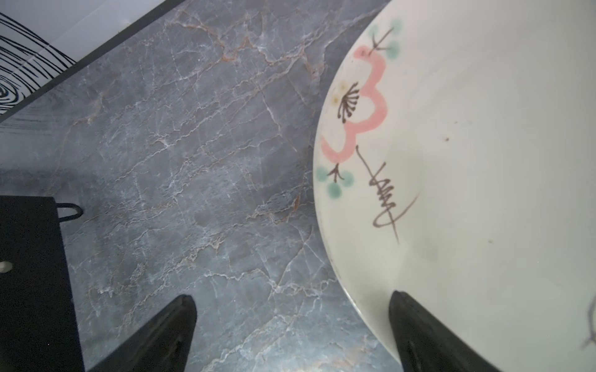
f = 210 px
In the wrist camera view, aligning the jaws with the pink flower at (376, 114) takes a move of 46 millimeters to the right and 69 millimeters up.
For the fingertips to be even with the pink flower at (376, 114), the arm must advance 52 millimeters.
